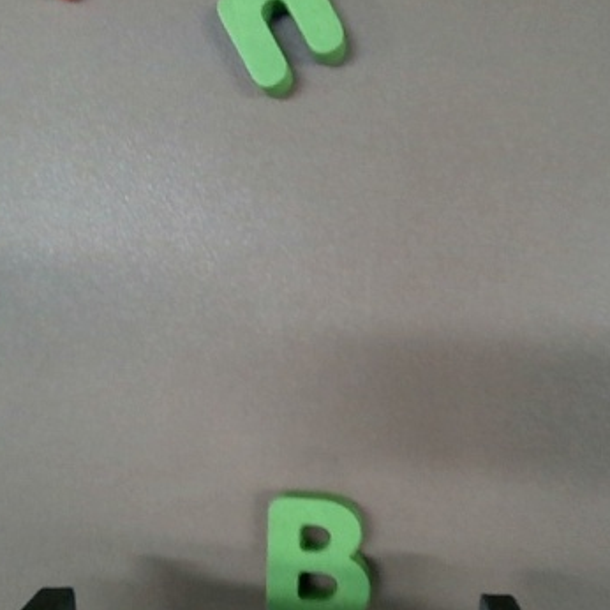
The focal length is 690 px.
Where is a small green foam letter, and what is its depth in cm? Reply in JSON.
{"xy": [318, 566], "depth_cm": 16.2}
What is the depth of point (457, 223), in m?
0.16
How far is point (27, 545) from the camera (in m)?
0.18
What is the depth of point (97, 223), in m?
0.17
